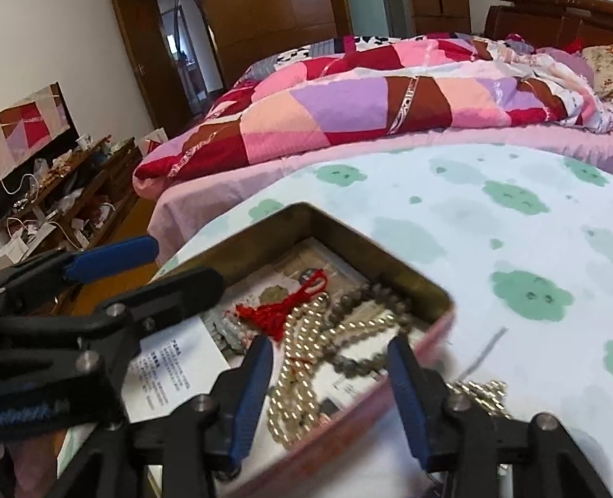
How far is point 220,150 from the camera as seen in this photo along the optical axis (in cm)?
78.1

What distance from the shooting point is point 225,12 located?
234.0 centimetres

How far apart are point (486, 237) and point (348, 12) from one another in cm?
290.7

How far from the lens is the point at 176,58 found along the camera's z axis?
330.6 cm

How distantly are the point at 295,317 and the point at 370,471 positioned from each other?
0.369 feet

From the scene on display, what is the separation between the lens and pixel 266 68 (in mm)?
1488

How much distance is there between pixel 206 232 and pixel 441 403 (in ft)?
0.922

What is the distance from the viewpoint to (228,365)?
0.189 metres

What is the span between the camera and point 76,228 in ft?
4.677

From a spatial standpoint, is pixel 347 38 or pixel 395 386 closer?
pixel 395 386

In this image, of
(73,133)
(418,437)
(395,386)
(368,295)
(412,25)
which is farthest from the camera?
(412,25)

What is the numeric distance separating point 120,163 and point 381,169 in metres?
2.117

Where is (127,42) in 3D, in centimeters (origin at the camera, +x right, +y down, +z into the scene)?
(-185.1, -211.4, 225.8)

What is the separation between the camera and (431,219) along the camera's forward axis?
0.261 meters

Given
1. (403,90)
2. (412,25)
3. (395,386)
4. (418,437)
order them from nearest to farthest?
(418,437) → (395,386) → (403,90) → (412,25)

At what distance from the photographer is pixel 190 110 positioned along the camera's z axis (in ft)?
12.014

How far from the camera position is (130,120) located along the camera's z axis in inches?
98.47

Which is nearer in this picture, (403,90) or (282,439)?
(282,439)

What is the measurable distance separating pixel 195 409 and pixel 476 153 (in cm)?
37.4

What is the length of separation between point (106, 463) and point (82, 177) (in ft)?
7.036

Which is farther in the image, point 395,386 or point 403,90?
point 403,90

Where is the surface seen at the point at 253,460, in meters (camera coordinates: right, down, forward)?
(-0.031, 0.113, 0.139)

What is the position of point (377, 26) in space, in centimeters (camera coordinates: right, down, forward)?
(79.9, -271.5, 299.1)
